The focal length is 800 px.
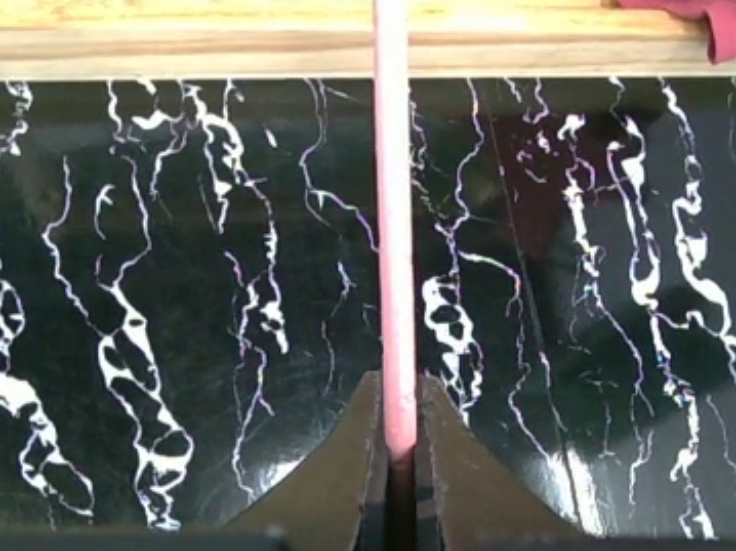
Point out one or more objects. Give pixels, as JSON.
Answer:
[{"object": "pink hanger", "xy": [390, 105]}]

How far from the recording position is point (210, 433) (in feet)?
1.269

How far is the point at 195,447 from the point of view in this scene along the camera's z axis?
1.257 feet

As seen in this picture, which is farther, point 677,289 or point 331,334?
point 677,289

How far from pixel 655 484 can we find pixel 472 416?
0.358 meters

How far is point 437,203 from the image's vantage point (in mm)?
447

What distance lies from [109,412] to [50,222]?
0.097 metres

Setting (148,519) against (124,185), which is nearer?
(148,519)

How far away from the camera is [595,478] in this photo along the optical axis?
426mm

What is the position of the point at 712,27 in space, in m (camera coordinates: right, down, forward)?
(0.194, -0.139, 0.439)

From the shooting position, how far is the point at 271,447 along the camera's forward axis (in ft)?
1.283

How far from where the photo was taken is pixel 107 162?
41.0 cm

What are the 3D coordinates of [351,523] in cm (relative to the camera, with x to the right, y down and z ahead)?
(-0.2, 2.6, 8.2)

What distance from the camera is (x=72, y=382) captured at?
378 mm

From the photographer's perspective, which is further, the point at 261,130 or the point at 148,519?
the point at 261,130

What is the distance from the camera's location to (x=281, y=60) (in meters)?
0.428

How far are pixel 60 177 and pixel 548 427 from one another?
0.926 feet

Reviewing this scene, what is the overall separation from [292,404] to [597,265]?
196 millimetres
